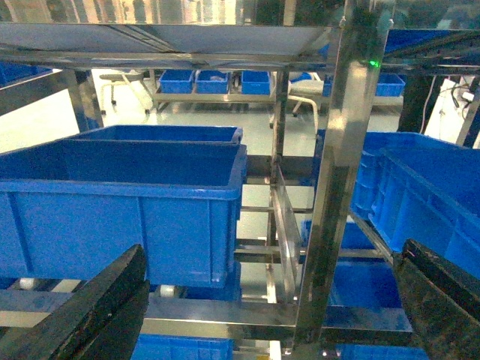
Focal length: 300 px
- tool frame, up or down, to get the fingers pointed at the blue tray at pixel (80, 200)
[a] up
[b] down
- b
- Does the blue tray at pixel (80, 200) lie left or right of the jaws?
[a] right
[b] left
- b
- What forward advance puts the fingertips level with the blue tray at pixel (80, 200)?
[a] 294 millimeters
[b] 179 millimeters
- a
